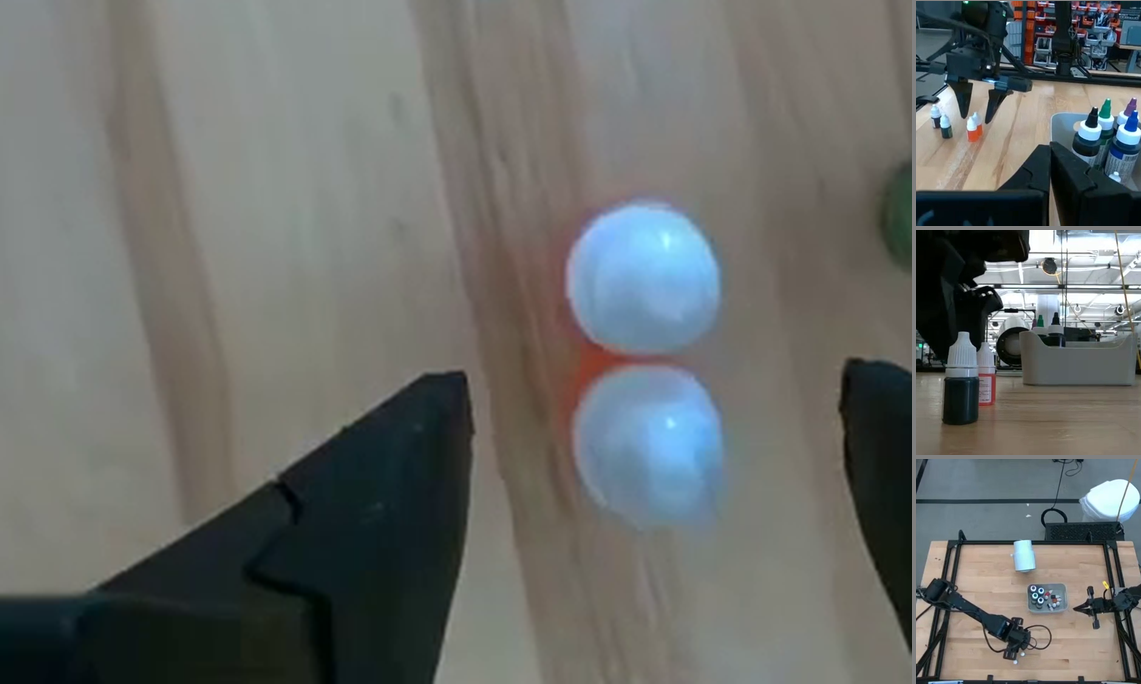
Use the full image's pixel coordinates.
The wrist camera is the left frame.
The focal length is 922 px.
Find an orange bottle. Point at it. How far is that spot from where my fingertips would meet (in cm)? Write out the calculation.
Where the fingertips would meet: pixel (650, 391), depth ~ 11.0 cm
Orange bottle: pixel (641, 284), depth ~ 9.6 cm
Forward = object depth - fingertip depth = 9.6 - 11.0 = -1.4 cm
Right of the fingertips ~ -0.2 cm
Down from the fingertips ~ -1.3 cm
Straight-line distance = sqrt(forward**2 + right**2 + down**2) = sqrt((-1.4)**2 + (-0.2)**2 + (-1.3)**2) = 1.9 cm
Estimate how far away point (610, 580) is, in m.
0.140
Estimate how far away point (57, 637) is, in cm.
3.6
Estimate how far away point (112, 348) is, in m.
0.135
